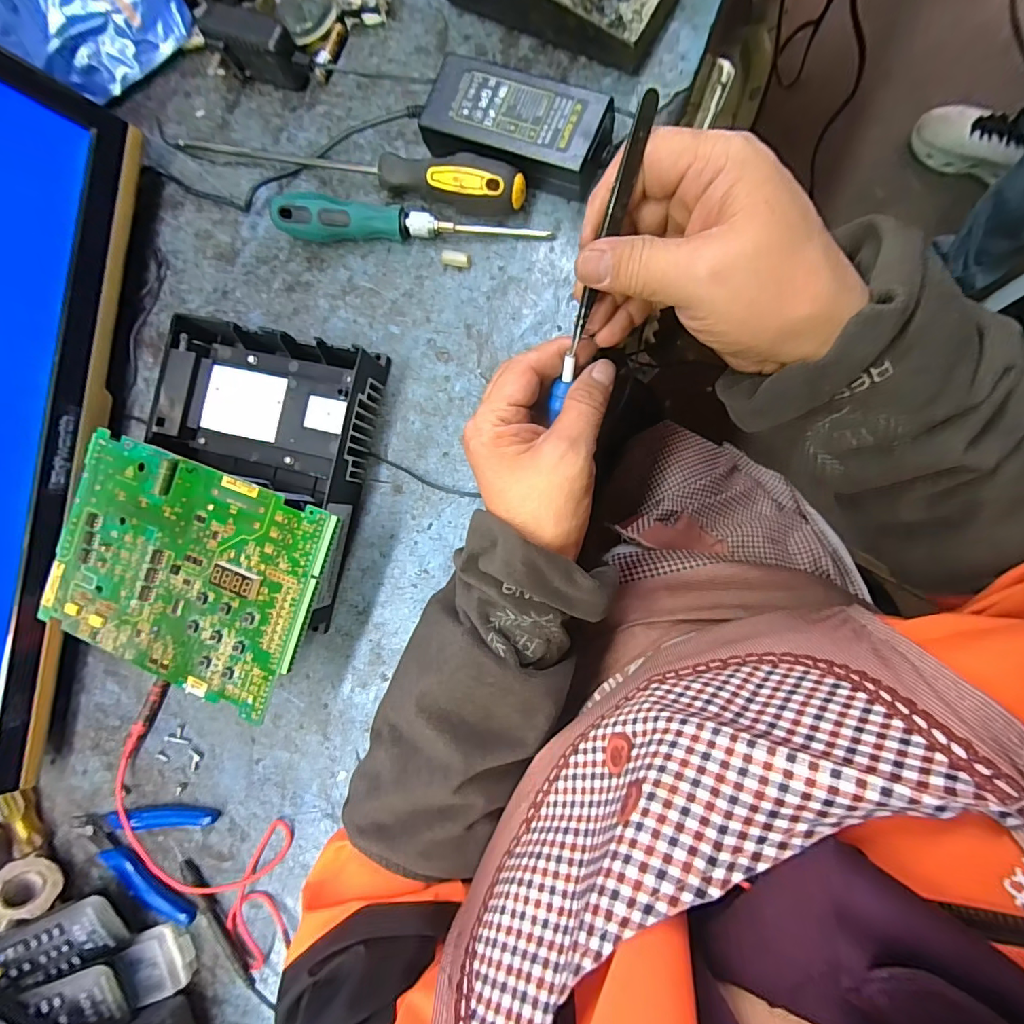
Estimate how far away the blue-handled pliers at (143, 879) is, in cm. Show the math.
Edge pixels: (77, 822), (215, 822)
Physical span across the line of sight ≈ 10.6 cm
Span in the image = 215 - 77 = 138 px
Focal length ≈ 490 px
Depth = focal length · physical span / span in the image = 490 · 10.6 / 138 = 37.6 cm
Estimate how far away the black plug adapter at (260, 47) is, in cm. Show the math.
Edge pixels: (207, 3), (303, 90)
Physical span across the line of sight ≈ 10.1 cm
Span in the image = √((303 - 207)² + (90 - 3)²) = 130 px
Depth = focal length · physical span / span in the image = 490 · 10.1 / 130 = 38.1 cm
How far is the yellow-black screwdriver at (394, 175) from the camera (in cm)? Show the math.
Edge pixels: (181, 140), (514, 211)
Physical span across the line of sight ≈ 25.4 cm
Span in the image = √((514 - 181)² + (211 - 140)²) = 340 px
Depth = focal length · physical span / span in the image = 490 · 25.4 / 340 = 36.6 cm
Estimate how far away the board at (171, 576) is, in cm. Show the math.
Edge pixels: (61, 528), (308, 622)
Physical span across the line of sight ≈ 17.4 cm
Span in the image = √((308 - 61)² + (622 - 528)²) = 264 px
Depth = focal length · physical span / span in the image = 490 · 17.4 / 264 = 32.3 cm
